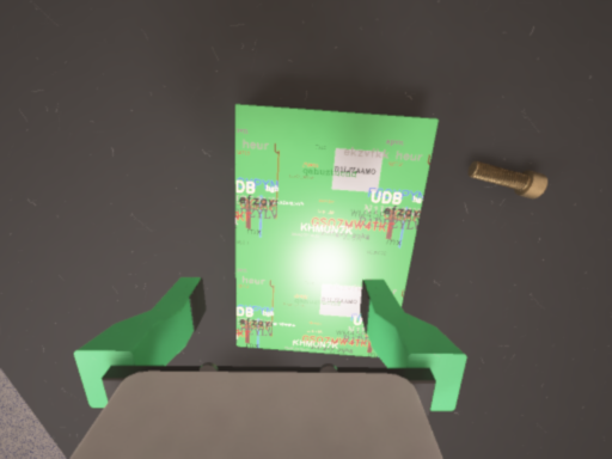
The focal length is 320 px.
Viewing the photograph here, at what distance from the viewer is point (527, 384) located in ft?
1.002

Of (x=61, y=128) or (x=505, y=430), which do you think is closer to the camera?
(x=61, y=128)

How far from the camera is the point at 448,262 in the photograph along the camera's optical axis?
265mm

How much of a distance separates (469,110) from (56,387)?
45.4 cm

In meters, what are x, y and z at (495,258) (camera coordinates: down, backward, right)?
(0.024, -0.263, 0.155)

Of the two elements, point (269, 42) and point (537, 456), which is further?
point (537, 456)

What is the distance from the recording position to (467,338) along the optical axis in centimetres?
29.0

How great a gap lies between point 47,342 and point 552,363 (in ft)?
1.565

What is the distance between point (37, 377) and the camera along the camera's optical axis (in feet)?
1.057

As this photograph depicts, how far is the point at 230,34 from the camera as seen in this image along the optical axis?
214 millimetres

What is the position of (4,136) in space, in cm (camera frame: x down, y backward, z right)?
(-7.0, -24.2, -22.8)

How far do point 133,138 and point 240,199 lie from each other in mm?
98

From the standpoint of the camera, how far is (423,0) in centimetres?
20.4

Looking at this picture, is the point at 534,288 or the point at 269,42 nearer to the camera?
the point at 269,42

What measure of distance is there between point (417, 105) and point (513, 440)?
0.350 meters

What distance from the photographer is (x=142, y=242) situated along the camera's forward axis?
26.8 cm

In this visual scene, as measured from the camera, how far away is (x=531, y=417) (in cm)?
32.0

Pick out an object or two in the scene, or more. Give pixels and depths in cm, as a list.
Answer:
- book (323, 221): 22.5 cm
- bolt (519, 182): 22.7 cm
